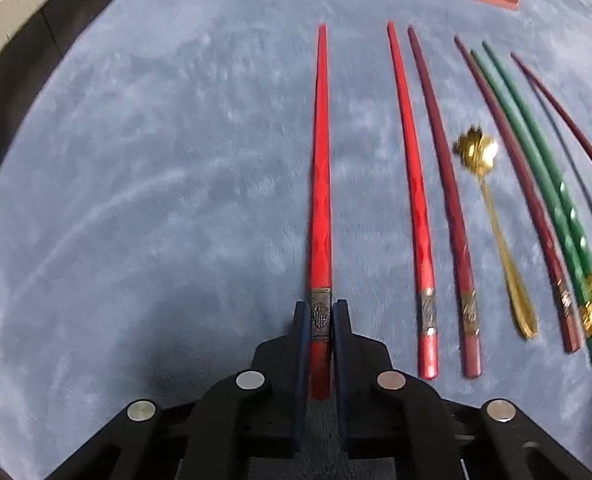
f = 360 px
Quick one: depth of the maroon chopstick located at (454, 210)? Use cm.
16.8 cm
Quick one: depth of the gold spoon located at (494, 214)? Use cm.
17.2 cm
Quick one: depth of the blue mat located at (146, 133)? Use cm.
18.4 cm
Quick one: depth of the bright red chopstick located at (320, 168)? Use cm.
17.5 cm
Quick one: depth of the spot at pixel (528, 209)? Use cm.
17.4 cm
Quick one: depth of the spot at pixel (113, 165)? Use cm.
17.6 cm
